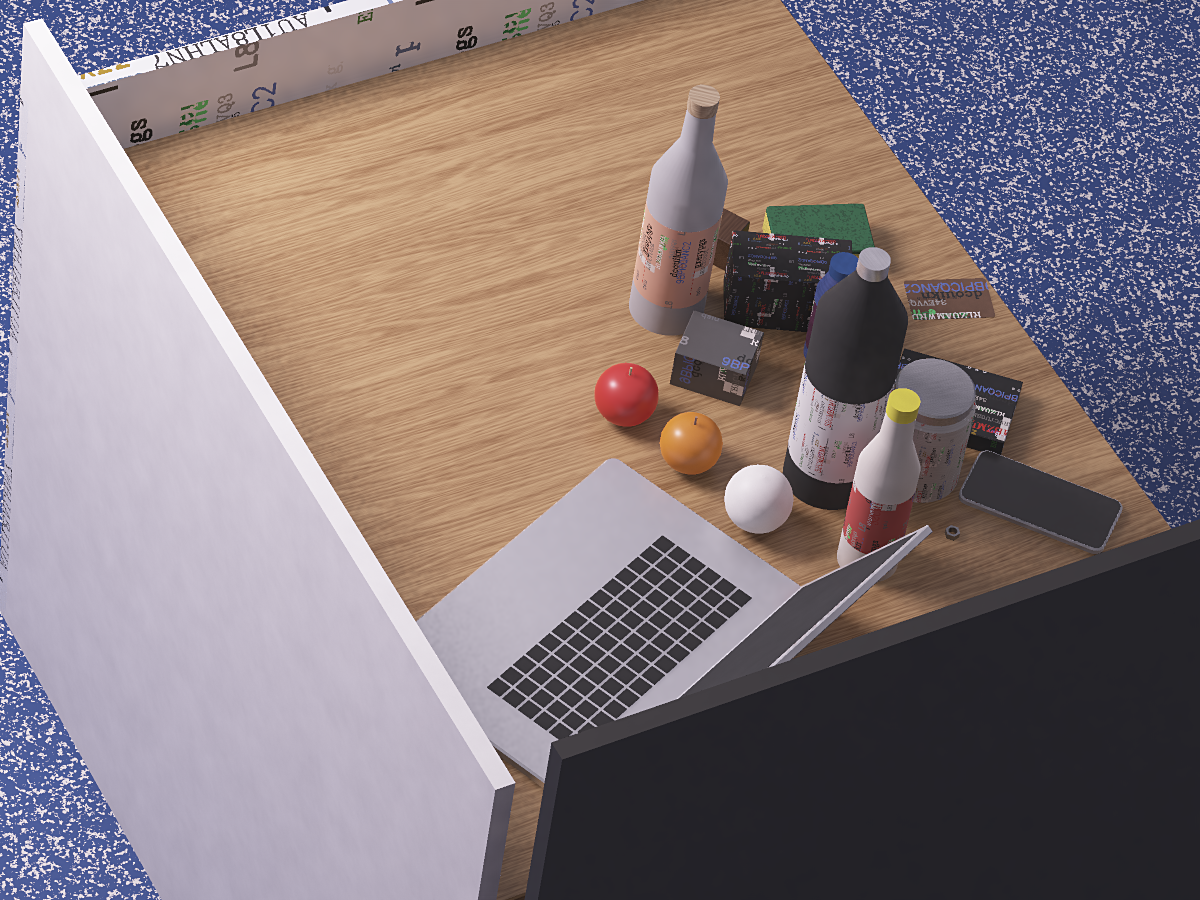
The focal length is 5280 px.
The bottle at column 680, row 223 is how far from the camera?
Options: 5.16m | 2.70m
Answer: 5.16m
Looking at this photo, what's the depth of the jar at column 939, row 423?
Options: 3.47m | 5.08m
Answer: 5.08m
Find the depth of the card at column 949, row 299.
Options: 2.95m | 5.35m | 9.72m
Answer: 5.35m
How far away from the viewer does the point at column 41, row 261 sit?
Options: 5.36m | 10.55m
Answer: 5.36m
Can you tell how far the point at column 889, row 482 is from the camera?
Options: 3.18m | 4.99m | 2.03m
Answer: 4.99m
